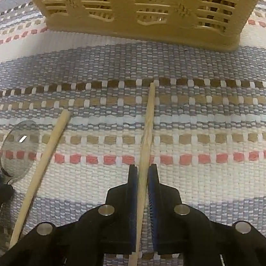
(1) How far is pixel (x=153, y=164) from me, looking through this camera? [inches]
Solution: 5.0 inches
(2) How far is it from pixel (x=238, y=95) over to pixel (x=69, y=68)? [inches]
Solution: 5.6 inches
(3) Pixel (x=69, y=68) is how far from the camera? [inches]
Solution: 6.2 inches
